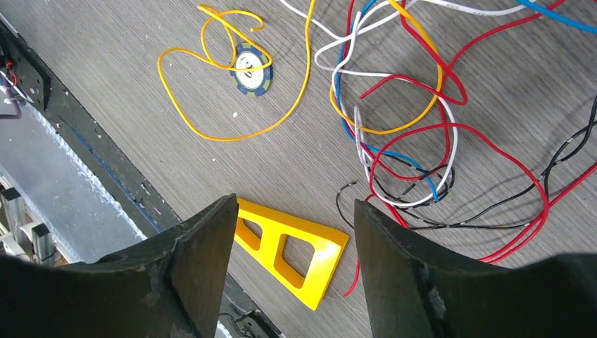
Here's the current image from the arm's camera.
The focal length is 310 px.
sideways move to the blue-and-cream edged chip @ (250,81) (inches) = left by 1.4
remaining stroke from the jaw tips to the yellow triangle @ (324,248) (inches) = 1.1
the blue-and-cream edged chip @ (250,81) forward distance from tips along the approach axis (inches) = 4.7
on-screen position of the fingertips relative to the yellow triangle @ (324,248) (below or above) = above
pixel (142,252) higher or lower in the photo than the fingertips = lower
